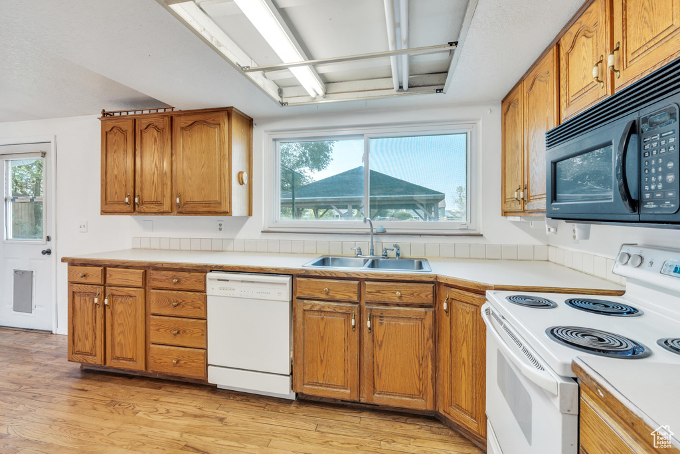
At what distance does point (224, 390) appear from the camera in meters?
2.13

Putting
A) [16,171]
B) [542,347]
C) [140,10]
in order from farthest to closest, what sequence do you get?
[16,171], [140,10], [542,347]

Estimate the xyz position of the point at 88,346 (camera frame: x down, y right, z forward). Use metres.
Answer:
(0.94, -1.97, 2.31)

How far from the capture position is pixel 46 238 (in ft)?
10.5

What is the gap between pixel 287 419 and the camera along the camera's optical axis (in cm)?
183

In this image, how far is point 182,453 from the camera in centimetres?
156

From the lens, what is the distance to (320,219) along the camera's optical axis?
270 centimetres

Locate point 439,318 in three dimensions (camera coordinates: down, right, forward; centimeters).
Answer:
(55, 60, 178)

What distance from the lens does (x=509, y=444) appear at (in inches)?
44.8

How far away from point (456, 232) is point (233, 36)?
2046mm

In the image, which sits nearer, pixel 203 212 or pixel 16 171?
pixel 203 212

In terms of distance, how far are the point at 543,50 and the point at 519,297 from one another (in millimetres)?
1318

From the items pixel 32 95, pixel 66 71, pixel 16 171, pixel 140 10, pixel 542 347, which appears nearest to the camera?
pixel 542 347

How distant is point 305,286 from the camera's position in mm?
1946

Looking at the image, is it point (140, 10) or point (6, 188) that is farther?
point (6, 188)

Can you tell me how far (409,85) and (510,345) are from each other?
6.05 ft

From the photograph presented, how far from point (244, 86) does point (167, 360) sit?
80.2 inches

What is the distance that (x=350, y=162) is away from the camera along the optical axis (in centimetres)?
267

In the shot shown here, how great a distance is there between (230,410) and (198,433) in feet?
0.76

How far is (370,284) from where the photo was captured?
185 centimetres

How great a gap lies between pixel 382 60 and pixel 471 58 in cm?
56

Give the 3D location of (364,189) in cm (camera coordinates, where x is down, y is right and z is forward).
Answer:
(-33, 22, 260)
